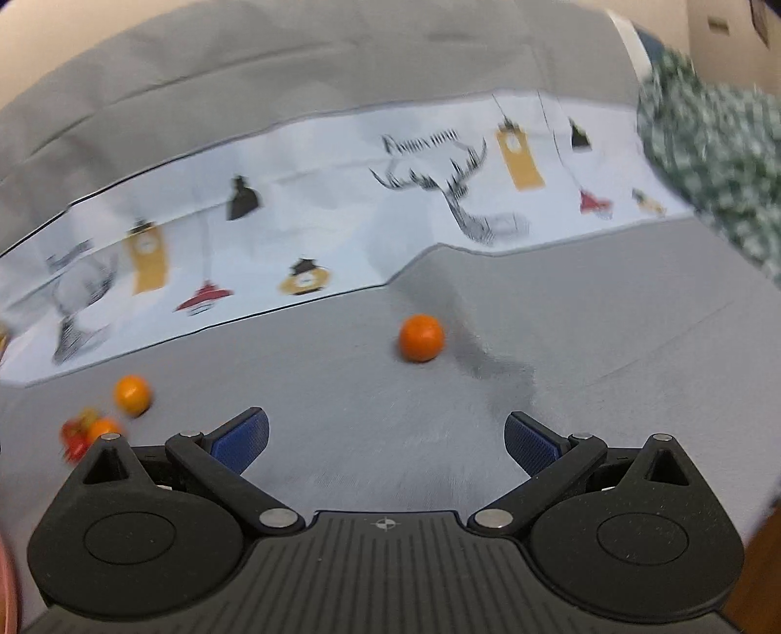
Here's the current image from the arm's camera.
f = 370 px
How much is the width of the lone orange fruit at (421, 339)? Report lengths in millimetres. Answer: About 39 millimetres
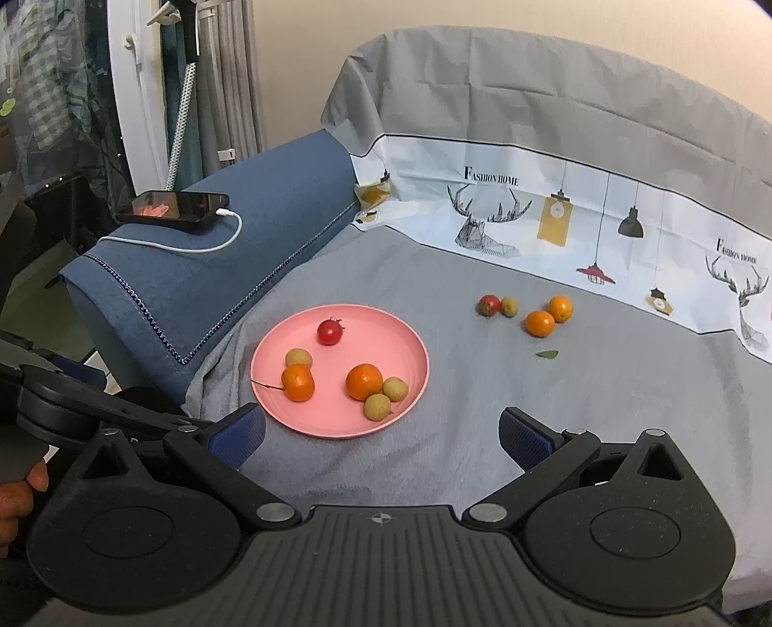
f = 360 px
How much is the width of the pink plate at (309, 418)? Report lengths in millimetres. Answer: About 198 millimetres
